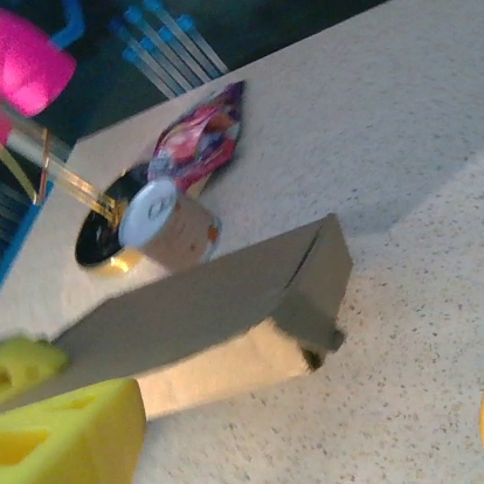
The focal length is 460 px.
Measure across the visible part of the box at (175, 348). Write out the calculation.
True span ≈ 15.4 cm
Endpoints: (56, 394), (345, 284)
Span in the image = √((345 - 56)² + (394 - 284)²) = 309 px
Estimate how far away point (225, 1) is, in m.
0.538
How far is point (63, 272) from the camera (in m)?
0.600
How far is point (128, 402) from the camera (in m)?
0.086
